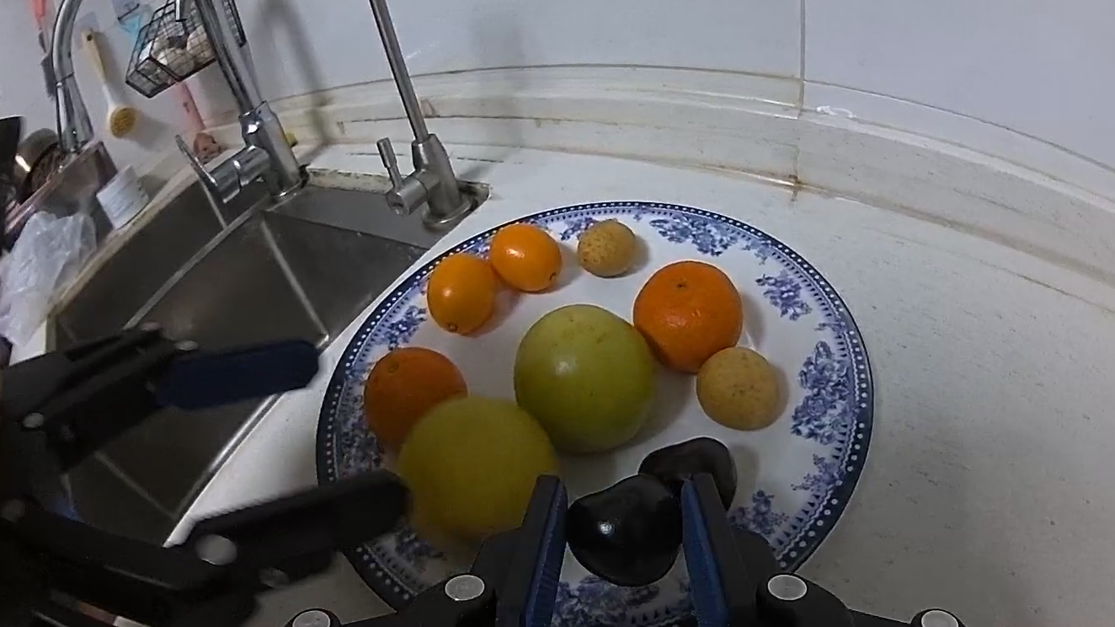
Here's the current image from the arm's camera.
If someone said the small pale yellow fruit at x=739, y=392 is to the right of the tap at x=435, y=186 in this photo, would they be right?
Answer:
yes
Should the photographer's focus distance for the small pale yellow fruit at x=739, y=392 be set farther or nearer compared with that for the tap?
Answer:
nearer
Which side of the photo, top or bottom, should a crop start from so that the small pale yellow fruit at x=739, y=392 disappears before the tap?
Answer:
bottom
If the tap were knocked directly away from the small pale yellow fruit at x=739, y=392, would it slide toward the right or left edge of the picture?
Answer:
left
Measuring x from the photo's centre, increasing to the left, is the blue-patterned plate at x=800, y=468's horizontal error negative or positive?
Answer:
negative
